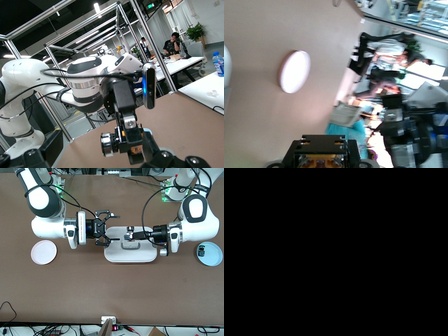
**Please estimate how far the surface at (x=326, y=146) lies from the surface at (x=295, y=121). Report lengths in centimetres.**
92.0 centimetres

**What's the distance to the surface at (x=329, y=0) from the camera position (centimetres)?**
89.0 centimetres

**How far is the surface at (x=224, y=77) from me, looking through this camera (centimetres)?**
34.1 centimetres

